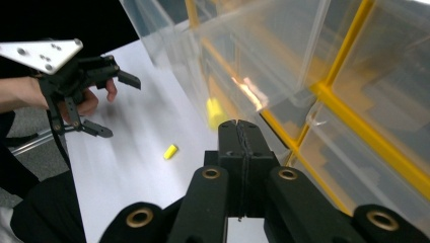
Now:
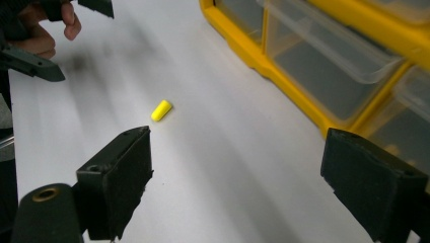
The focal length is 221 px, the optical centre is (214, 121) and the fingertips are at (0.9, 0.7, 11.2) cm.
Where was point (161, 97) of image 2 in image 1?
[170, 142]
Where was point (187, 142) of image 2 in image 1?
[187, 174]
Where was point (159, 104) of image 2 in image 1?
[169, 147]
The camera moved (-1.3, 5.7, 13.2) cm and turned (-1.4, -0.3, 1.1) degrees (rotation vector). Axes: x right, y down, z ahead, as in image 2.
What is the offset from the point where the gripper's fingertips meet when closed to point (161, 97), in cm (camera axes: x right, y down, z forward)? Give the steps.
Same point in image 1: (170, 142)
Lens distortion: small
With the camera's turn undone = (170, 142) rotated by (1.4, 0.3, -1.1) degrees = (172, 137)
Shift in y = 137 - 97 = 40 px
Pixels from centre = 137 - 121 = 16 px
Depth = (focal length * move down - pixels from centre * move ahead) / shift = (221 * 5.7 - 16 * 13.2) / 40 = (1259.7 - 211.2) / 40 = 1048.5 / 40 = 26.2 cm
Right of the camera = (x - centre x) * depth / focal length = (161 - 214) * 26.2 / 221 = -6.3 cm
Down from the camera = (y - centre y) * depth / focal length = (97 - 121) * 26.2 / 221 = -2.8 cm
Offset = (right, down, depth) - fingertips = (-6.3, -2.8, 26.2) - (0.9, 0.7, 11.2) = (-7.2, -3.5, 15.0) cm
Is that point where the fingertips would close? no
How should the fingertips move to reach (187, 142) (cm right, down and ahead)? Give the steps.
Same point in image 1: (187, 174)
Lens distortion: small
With the camera's turn undone = (187, 174) rotated by (1.4, 0.3, -1.1) degrees = (189, 169)
Shift in y = 169 - 142 = 27 px
Pixels from centre = 169 - 121 = 48 px
Depth = (focal length * move down - pixels from centre * move ahead) / shift = (221 * 5.7 - 48 * 13.2) / 27 = (1259.7 - 633.6) / 27 = 626.1 / 27 = 23.2 cm
Right of the camera = (x - centre x) * depth / focal length = (187 - 214) * 23.2 / 221 = -2.8 cm
Down from the camera = (y - centre y) * depth / focal length = (142 - 121) * 23.2 / 221 = 2.2 cm
Offset = (right, down, depth) - fingertips = (-2.8, 2.2, 23.2) - (0.9, 0.7, 11.2) = (-3.7, 1.5, 12.0) cm
Is that point where the fingertips would close? no
